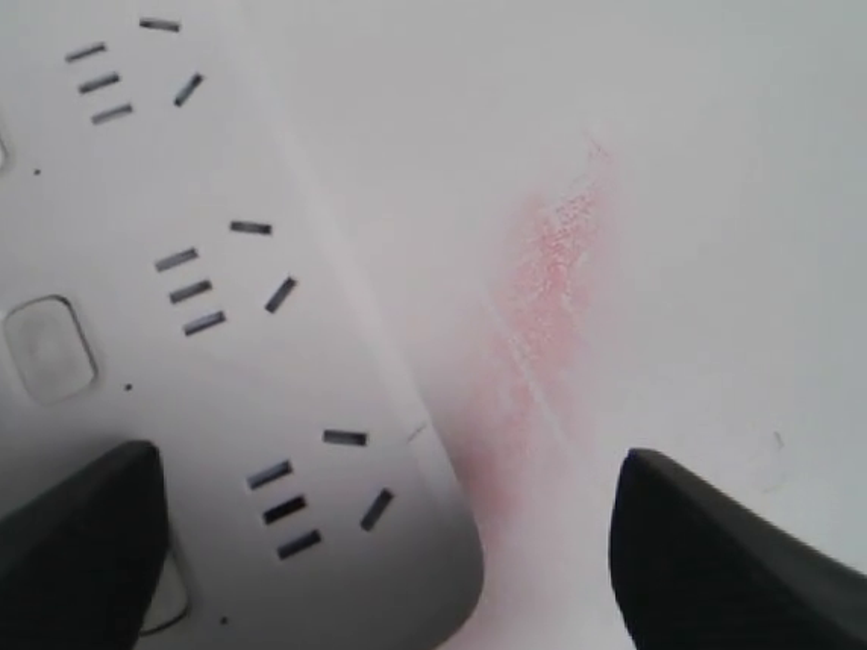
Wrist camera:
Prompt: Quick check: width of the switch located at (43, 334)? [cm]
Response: Roughly 1.2 cm.

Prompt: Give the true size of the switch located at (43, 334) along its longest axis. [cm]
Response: Roughly 1.7 cm.

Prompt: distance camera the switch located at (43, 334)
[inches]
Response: Roughly 5.0 in.

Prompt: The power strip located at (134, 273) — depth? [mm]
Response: Roughly 131 mm.

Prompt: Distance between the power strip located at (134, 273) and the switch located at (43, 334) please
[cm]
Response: Roughly 1.8 cm.

